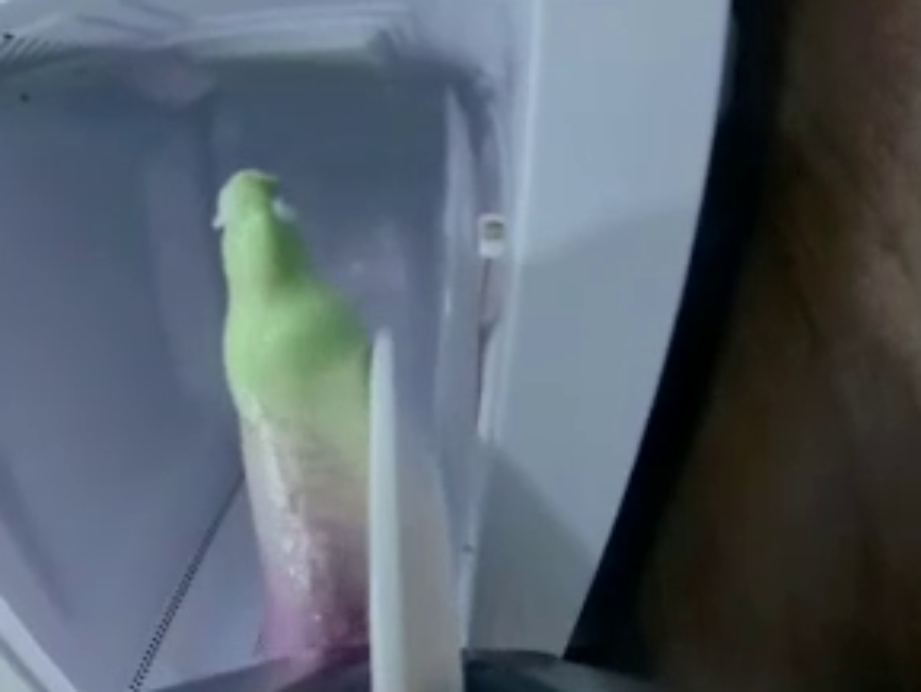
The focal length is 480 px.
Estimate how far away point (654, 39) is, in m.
0.058
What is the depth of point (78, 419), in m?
0.194
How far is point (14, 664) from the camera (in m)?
0.167
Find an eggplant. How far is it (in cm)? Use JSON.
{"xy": [291, 435], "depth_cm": 10.1}
